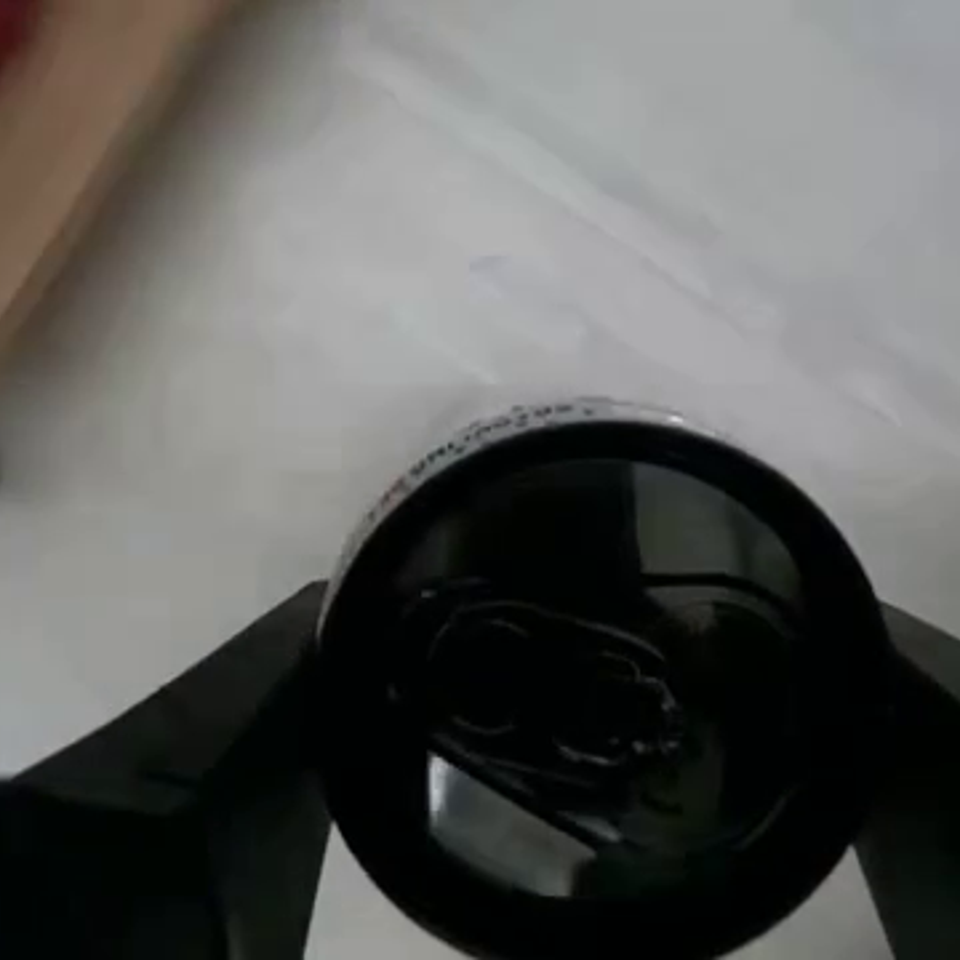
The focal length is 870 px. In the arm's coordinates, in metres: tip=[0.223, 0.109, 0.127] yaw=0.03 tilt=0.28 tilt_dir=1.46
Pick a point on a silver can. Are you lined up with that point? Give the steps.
Silver can: at (590, 665)
Going straight down, the gripper lands at: (590, 627)
Offset right in the image ≈ -0.005 m
Offset up in the image ≈ 0.004 m
Image right, in the arm's axes = (cos(yaw), sin(yaw)) = (cos(0.03), sin(0.03)) = (1.000, 0.030)
Image up, in the arm's axes = (-sin(yaw), cos(yaw)) = (-0.030, 1.000)
Move = offset right × image right + offset up × image up = -0.005 × (1.000, 0.030) + 0.004 × (-0.030, 1.000) = (-0.005, 0.004) m
New position = tip + move = (0.223, 0.109) + (-0.005, 0.004) = (0.218, 0.113) m
Length of the move = √((-0.005)² + 0.004²) = 0.006 m
Lined up (within 0.02 m)? 0.006 < 0.02, so yes
